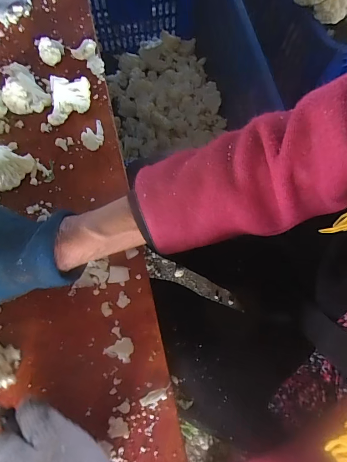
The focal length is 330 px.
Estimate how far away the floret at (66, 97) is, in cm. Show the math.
Edges: (55, 76), (55, 126)
True size ~ 5.8 cm
Size in the image = 126 - 76 = 50 px
Distance from the camera = focal length * true size / size in the image = 330 * 5.8 / 50 = 38.3 cm
